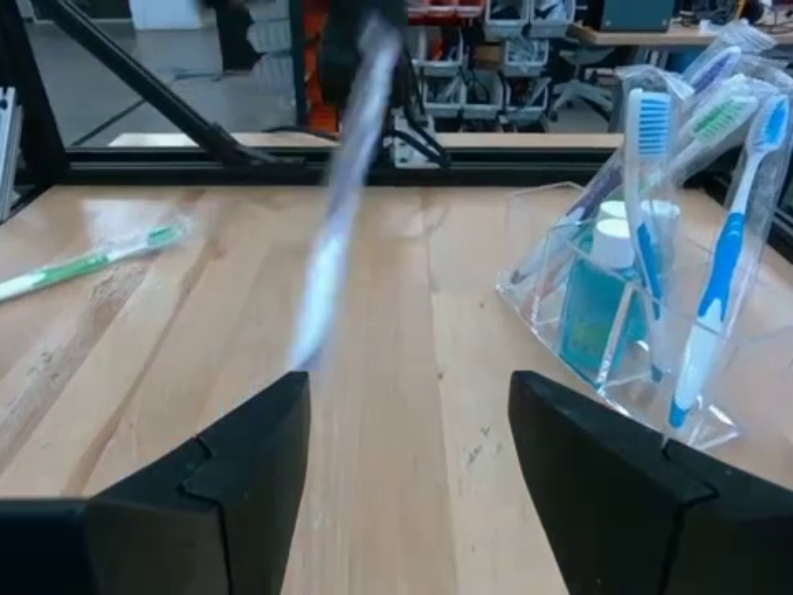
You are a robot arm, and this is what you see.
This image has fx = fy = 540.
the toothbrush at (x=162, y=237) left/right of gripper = left
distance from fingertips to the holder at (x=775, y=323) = 15.4 in
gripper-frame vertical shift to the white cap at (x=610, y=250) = 0.9 in down
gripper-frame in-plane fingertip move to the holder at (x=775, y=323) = 11.3 in right, 3.6 in down
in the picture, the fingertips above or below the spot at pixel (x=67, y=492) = above
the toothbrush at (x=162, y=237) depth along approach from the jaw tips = 14.8 in
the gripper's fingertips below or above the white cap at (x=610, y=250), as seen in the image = below
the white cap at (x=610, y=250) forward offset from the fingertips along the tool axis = 7.5 in
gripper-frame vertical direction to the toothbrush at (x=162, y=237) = down
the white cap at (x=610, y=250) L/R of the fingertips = right
